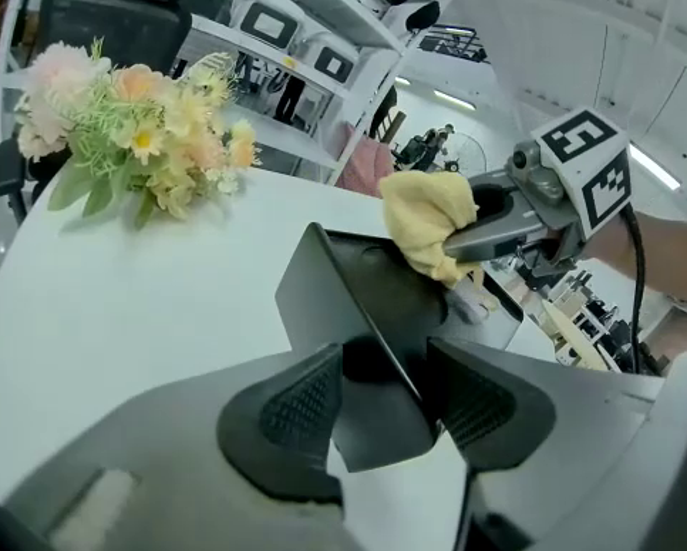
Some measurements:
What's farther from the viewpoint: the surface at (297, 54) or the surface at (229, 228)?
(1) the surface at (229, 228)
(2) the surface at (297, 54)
2
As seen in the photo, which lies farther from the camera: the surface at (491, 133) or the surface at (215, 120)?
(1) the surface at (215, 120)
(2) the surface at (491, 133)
2
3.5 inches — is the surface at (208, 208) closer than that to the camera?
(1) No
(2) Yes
1
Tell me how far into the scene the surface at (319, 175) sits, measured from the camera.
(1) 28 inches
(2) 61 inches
2
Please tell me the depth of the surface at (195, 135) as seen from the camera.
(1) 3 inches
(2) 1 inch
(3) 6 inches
3
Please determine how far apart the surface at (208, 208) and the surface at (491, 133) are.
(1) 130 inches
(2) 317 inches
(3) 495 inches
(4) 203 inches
4
